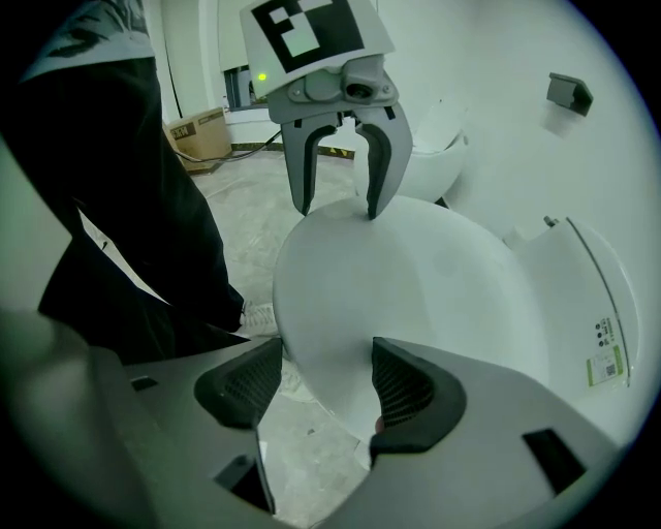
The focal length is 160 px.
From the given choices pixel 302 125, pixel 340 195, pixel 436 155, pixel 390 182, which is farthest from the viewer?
pixel 340 195

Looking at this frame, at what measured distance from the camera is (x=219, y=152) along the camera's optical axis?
114.3 cm

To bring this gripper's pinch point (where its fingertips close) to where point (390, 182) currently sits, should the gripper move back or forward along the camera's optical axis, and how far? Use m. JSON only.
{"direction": "forward", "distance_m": 0.034}

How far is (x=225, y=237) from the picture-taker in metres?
0.747

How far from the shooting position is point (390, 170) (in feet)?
0.434

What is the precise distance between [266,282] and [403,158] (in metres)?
0.643

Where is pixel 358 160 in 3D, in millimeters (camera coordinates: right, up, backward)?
(162, 578, -774)

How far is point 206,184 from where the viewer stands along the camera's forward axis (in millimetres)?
1003

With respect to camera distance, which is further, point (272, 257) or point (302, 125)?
point (272, 257)

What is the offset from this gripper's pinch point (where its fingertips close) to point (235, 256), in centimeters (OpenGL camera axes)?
(-44.6, 9.0, -58.6)

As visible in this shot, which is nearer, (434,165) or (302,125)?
(302,125)

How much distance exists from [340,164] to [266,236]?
0.987 m

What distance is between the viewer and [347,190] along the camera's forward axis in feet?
3.432

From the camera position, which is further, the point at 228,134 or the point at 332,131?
the point at 228,134

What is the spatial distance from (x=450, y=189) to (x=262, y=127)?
1.754 m

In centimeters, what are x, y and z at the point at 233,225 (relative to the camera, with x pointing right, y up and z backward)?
(-53.8, 21.7, -78.9)

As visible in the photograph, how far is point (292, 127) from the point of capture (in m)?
0.106

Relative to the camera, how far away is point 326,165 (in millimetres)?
1236

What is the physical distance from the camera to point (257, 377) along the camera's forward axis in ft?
0.225

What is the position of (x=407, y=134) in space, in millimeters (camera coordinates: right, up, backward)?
(70, 117, -110)

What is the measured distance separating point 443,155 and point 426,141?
18.1 cm

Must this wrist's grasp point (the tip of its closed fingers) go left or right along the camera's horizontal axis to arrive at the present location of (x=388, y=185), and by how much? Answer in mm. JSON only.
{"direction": "right", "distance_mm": 66}

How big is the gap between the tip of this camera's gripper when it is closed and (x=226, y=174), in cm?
154.2

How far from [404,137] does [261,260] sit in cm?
70.0

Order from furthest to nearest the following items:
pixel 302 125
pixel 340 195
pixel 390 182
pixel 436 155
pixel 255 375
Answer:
pixel 340 195 → pixel 436 155 → pixel 390 182 → pixel 302 125 → pixel 255 375

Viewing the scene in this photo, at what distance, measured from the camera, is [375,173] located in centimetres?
14.0

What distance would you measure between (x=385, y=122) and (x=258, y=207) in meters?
0.938
